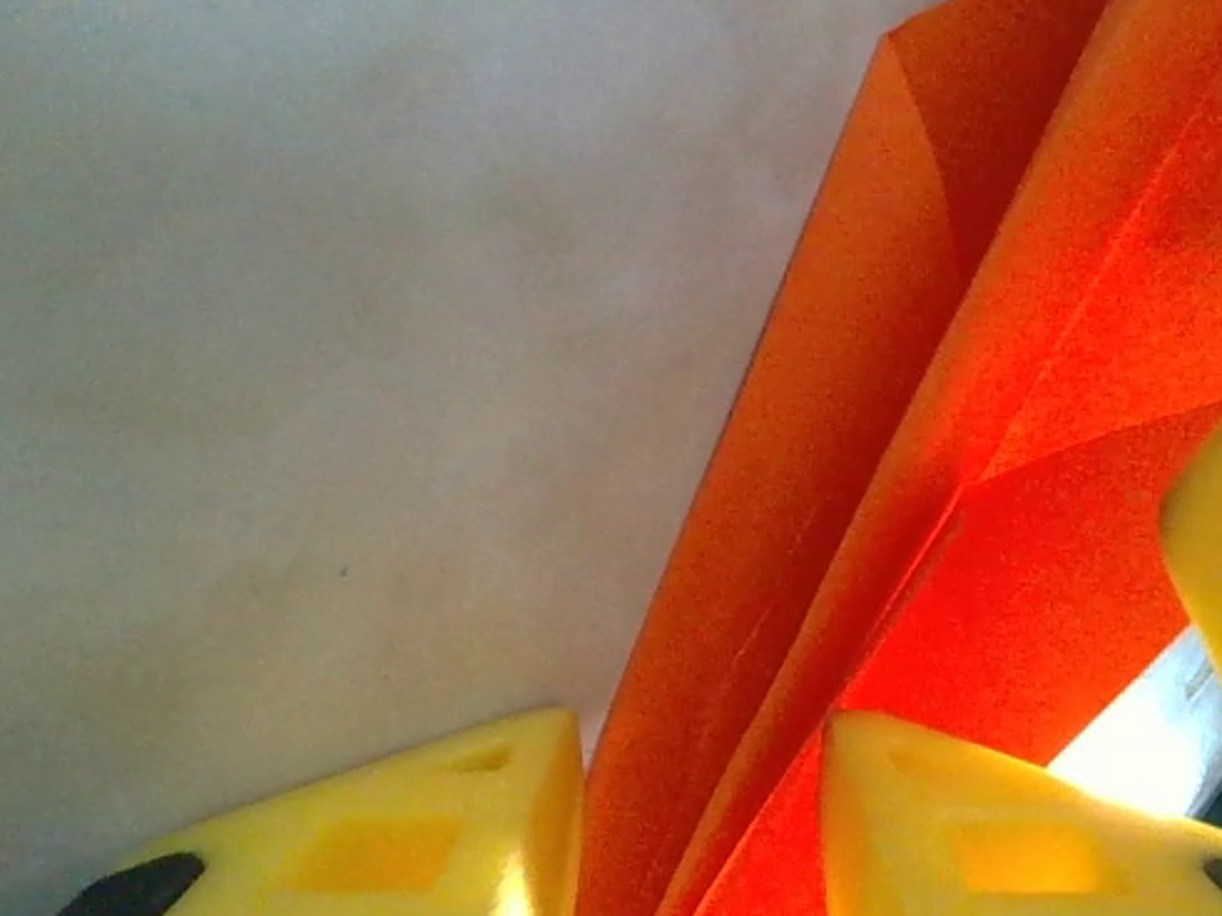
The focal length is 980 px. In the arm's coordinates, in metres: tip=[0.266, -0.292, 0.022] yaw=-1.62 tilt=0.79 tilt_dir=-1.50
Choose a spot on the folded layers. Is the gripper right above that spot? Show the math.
Folded layers: at (956, 416)
Spot straight below the gripper: (645, 719)
Error right in the picture ≈ 0.038 m
Error up in the picture ≈ 0.025 m
Picture right, in the arm's axes = (cos(yaw), sin(yaw)) = (cos(-1.62), sin(-1.62)) = (-0.049, -0.999)
Picture up, in the arm's axes = (-sin(yaw), cos(yaw)) = (0.999, -0.049)
Move = error right × picture right + error up × picture up = 0.038 × (-0.049, -0.999) + 0.025 × (0.999, -0.049) = (0.023, -0.039) m
New position = tip + move = (0.266, -0.292) + (0.023, -0.039) = (0.289, -0.331) m
Length of the move = √(0.023² + (-0.039)²) = 0.045 m
Lined up (within 0.02 m)? 0.045 ≥ 0.02, so no
